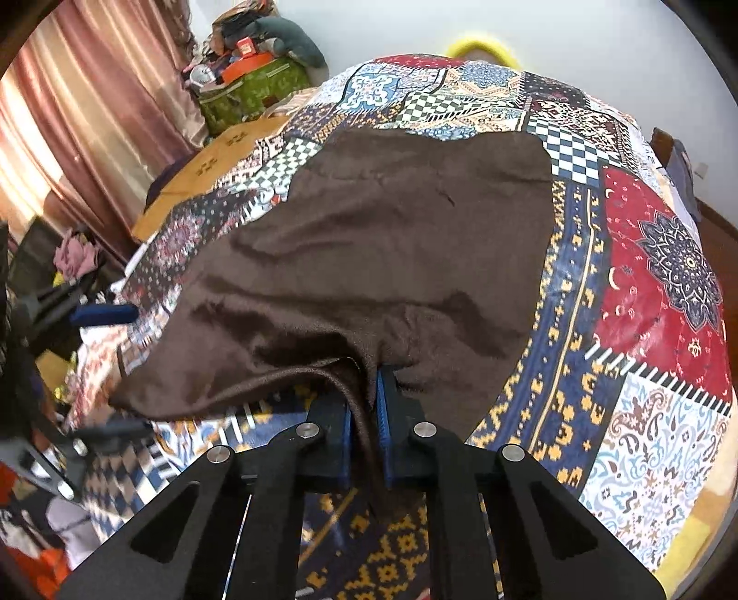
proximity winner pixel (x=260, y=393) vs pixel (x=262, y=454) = Pixel (x=262, y=454)
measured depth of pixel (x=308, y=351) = 13.1cm
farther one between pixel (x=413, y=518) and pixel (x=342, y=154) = Pixel (x=342, y=154)
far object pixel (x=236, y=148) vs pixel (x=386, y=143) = Pixel (x=236, y=148)
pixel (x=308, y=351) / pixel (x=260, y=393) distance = 3.1cm
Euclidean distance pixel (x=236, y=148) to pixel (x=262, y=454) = 80.1cm
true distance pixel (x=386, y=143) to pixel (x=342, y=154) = 4.7cm
